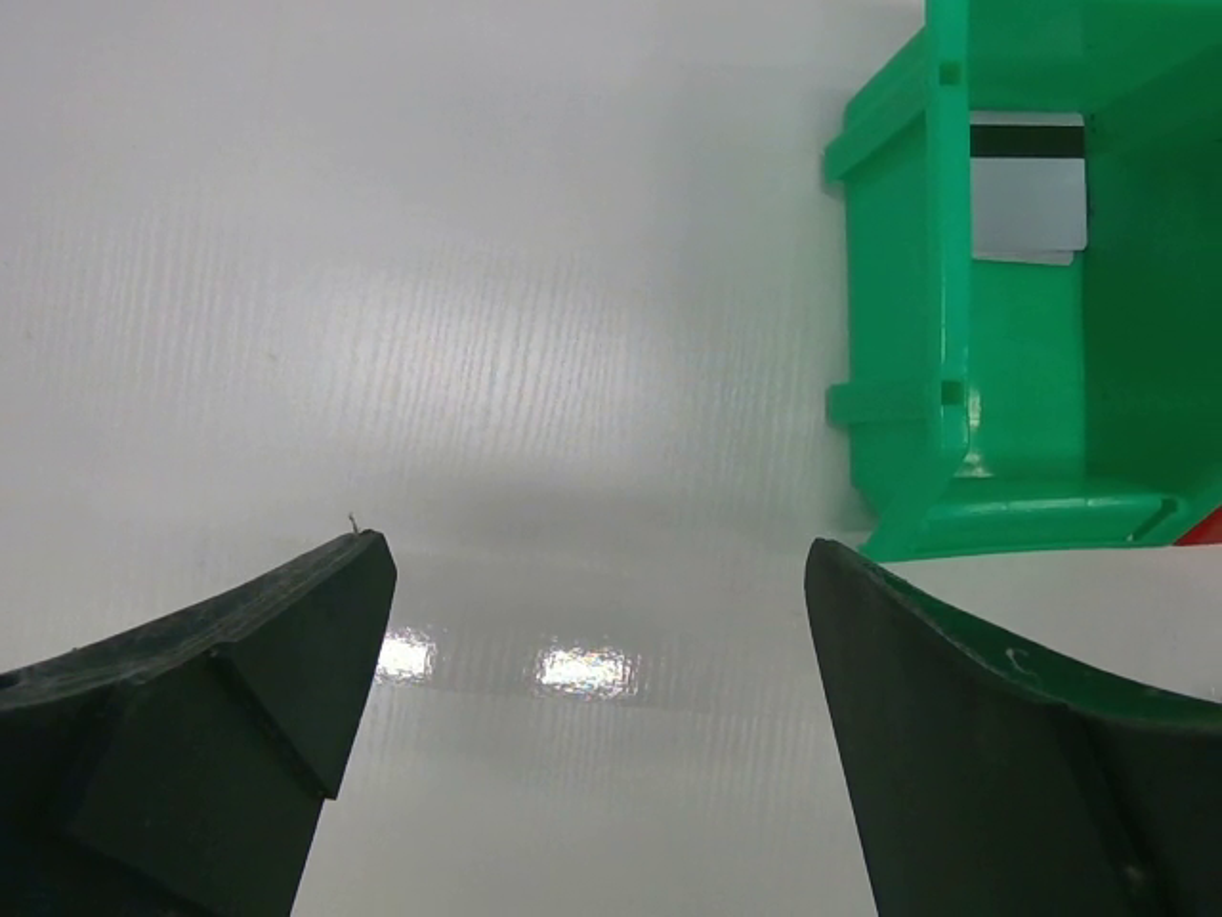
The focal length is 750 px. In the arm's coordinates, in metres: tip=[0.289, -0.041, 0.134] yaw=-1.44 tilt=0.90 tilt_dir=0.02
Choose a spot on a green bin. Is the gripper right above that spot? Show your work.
Green bin: at (1024, 405)
Going straight down, the gripper lands at: (563, 509)
Gap right in the picture: about 0.181 m
Gap up in the picture: about 0.040 m
Picture right, in the arm's axes = (cos(yaw), sin(yaw)) = (cos(-1.44), sin(-1.44)) = (0.130, -0.991)
Picture up, in the arm's axes = (-sin(yaw), cos(yaw)) = (0.991, 0.130)
Move = gap right * picture right + gap up * picture up = 0.181 * (0.130, -0.991) + 0.040 * (0.991, 0.130) = (0.063, -0.174) m
New position = tip + move = (0.289, -0.041) + (0.063, -0.174) = (0.352, -0.215) m
Distance to move = sqrt(0.063^2 + (-0.174)^2) = 0.185 m
Lined up (within 0.02 m)? 0.185 >= 0.02, so no
